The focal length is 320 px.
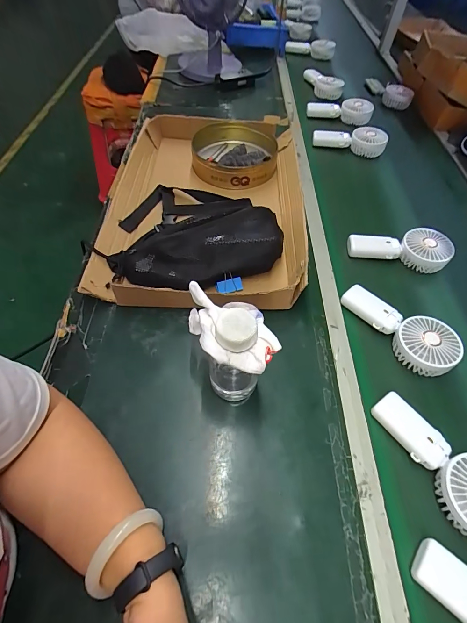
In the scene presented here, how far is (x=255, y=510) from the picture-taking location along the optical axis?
0.355 m

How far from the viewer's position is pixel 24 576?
0.318 m

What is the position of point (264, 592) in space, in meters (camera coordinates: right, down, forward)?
(0.031, 0.279, 0.316)

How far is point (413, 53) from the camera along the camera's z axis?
107.4cm

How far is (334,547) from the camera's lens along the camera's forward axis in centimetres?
33.6

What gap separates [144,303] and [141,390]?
130 millimetres

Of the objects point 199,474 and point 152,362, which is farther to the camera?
point 152,362

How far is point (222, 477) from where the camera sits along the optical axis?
1.226ft

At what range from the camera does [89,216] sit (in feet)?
5.203

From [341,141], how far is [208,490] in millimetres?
828

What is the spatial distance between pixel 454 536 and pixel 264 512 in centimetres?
21.4

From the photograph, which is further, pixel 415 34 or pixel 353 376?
pixel 415 34

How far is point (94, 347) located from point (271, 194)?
470 millimetres

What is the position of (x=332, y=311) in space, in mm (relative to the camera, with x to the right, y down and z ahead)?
(163, 0, 513)

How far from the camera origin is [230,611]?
30.9 centimetres

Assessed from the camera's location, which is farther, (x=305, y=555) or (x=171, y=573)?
(x=305, y=555)

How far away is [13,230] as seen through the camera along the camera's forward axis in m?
1.475

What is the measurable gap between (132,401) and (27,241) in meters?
1.355

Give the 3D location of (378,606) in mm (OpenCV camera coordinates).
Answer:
(144, 293, 313)

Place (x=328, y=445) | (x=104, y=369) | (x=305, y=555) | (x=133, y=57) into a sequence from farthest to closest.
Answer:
1. (x=133, y=57)
2. (x=104, y=369)
3. (x=328, y=445)
4. (x=305, y=555)

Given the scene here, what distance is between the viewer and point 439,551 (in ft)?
1.080

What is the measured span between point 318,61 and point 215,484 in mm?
1401

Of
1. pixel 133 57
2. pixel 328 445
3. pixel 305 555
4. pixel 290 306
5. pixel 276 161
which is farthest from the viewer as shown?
pixel 133 57
